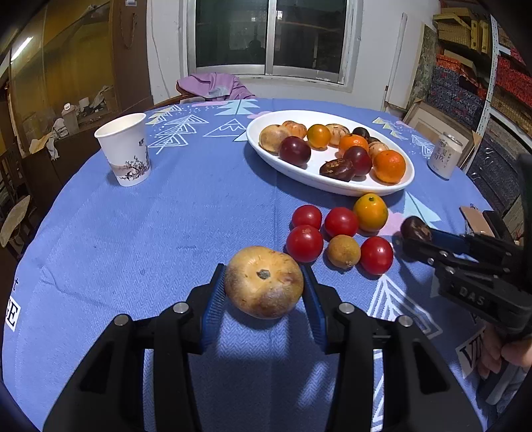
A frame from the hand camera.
From the camera's angle, does the paper cup located at column 122, row 137 head right if it's pushed away from the yellow-orange tomato located at column 318, row 135?
Answer: No.
Would pushing the dark lumpy fruit located at column 338, row 168 to the left, as seen from the camera, move it toward the paper cup located at column 122, row 137?
Answer: Yes.
To stretch a string straight from the camera to one object, which needs the shorter string, the yellow-orange tomato located at column 318, row 135 or the paper cup located at column 122, row 137?
Answer: The paper cup.
